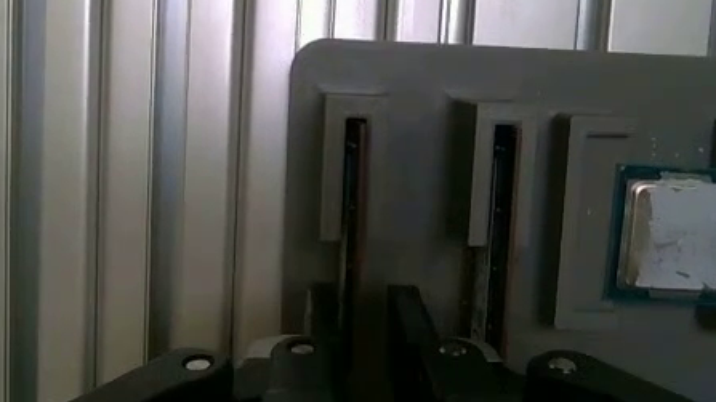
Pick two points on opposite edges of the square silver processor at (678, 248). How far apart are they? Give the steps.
Real size ≈ 3.3 cm
Opposite edges: (674, 294), (687, 175)
Size in the image = √((687 - 674)² + (294 - 175)²) = 120 px
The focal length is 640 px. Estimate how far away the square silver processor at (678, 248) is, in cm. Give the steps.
Distance from the camera = focal length × real size / size in the image = 640 × 3.3 / 120 = 17.6 cm
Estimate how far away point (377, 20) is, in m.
0.18
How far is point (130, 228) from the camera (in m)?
0.18
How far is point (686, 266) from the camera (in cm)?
16.7
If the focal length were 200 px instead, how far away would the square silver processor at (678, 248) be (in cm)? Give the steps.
Distance from the camera = focal length × real size / size in the image = 200 × 3.3 / 120 = 5.5 cm
